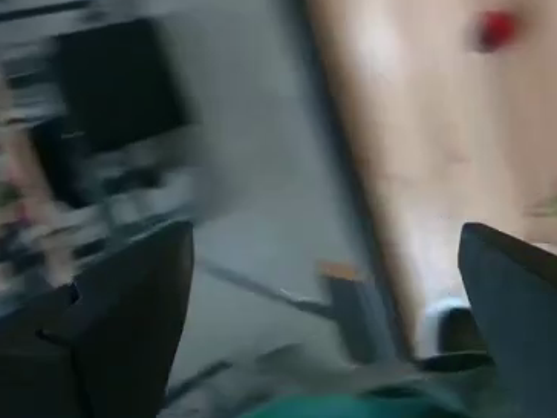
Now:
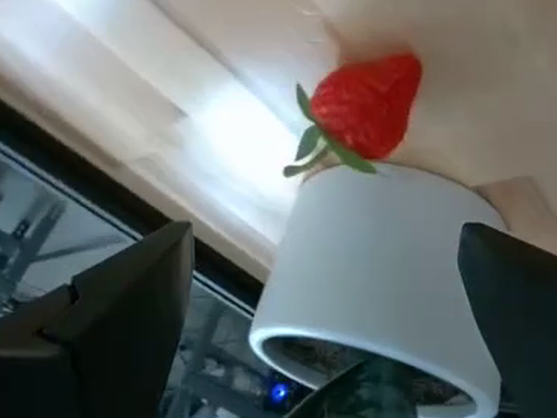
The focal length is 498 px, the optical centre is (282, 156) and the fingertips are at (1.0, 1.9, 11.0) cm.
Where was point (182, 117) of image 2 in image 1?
[465, 162]
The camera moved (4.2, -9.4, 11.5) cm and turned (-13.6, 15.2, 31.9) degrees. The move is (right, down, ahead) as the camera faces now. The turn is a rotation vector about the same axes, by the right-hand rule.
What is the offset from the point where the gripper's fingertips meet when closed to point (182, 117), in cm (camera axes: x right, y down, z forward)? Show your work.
Same point in image 1: (465, 162)
Lens distortion: small
Corrected for the turn = (465, 162) rotated by (13.6, -15.2, -31.9) degrees = (280, -12)
Disparity in y = -12 - 117 = -129 px
Pixels from centre = -12 - 156 = -168 px
Depth = (focal length · move down - pixels from centre · move ahead) / disparity = (498 · (-9.4) - (-168) · 11.5) / (-129) = (-4681.2 - (-1932)) / (-129) = -2749.2 / (-129) = 21.3 cm
Right of the camera = (x - centre x) · depth / focal length = (182 - 282) · 21.3 / 498 = -4.3 cm
Down from the camera = (y - centre y) · depth / focal length = (117 - 156) · 21.3 / 498 = -1.7 cm
Offset = (right, down, depth) - fingertips = (-4.3, -1.7, 21.3) - (1.0, 1.9, 11.0) = (-5.3, -3.6, 10.3) cm
Between the fingers? no
